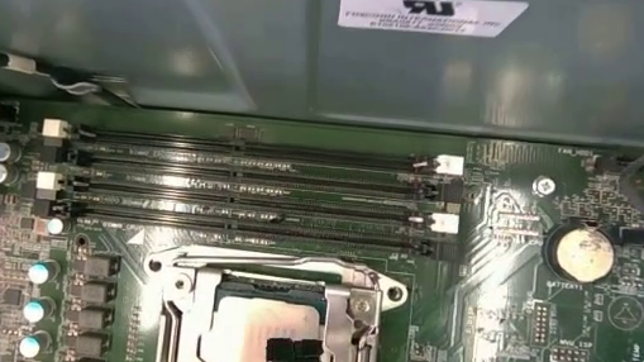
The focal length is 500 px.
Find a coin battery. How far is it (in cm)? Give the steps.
Pixel: (581, 253)
Edges: (580, 225), (580, 282)
Apparent size = 282 - 225 = 57 px
Actual size: about 2.1 cm
Distance = focal length * actual size / apparent size = 500 * 2.1 / 57 = 18.4 cm
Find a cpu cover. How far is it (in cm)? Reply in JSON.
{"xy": [179, 332], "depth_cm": 19.4}
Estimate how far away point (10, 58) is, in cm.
16.0
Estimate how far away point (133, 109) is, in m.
0.205
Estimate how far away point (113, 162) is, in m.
0.203
